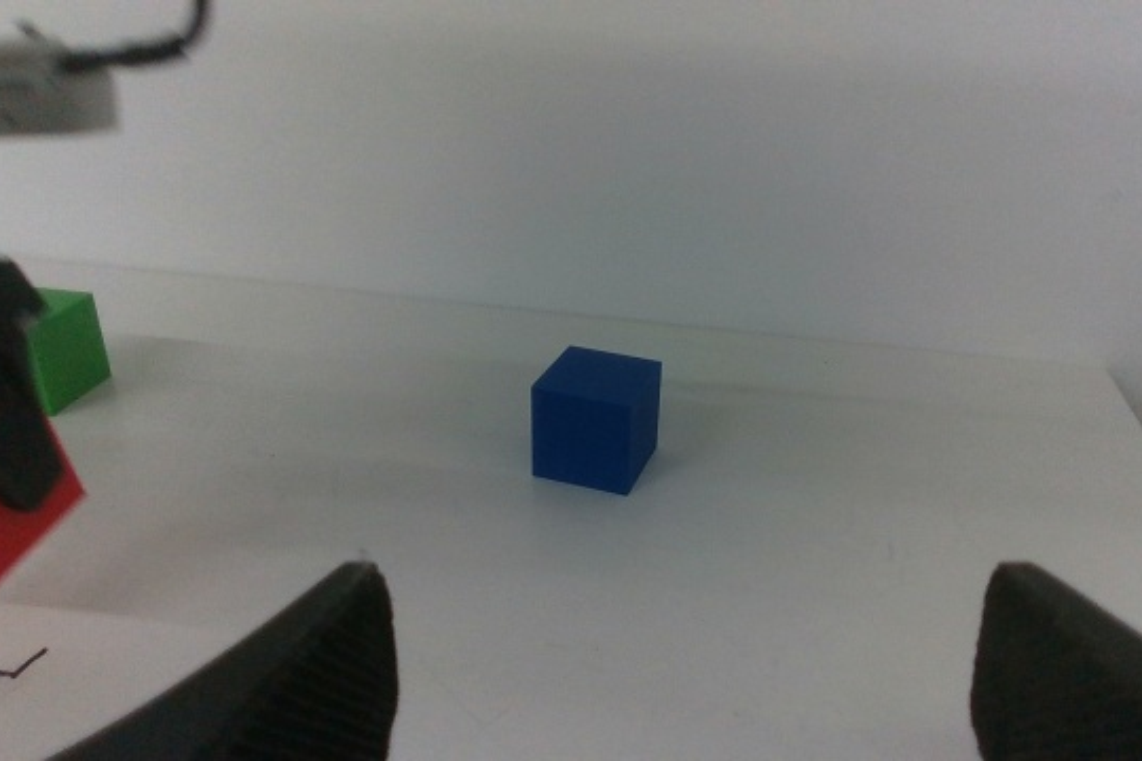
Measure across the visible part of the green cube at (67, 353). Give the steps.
True span ≈ 6.3 cm
Endpoints: (51, 287), (79, 398)
Span in the image = sqrt((79 - 51)^2 + (398 - 287)^2) = 114 px
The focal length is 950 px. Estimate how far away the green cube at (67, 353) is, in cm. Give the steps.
Depth = focal length * true span / span in the image = 950 * 6.3 / 114 = 52.5 cm
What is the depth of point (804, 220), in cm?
60.2
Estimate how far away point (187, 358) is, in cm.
57.7
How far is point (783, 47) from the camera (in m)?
0.559
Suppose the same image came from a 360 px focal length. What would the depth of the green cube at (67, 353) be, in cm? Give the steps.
Depth = focal length * true span / span in the image = 360 * 6.3 / 114 = 19.9 cm
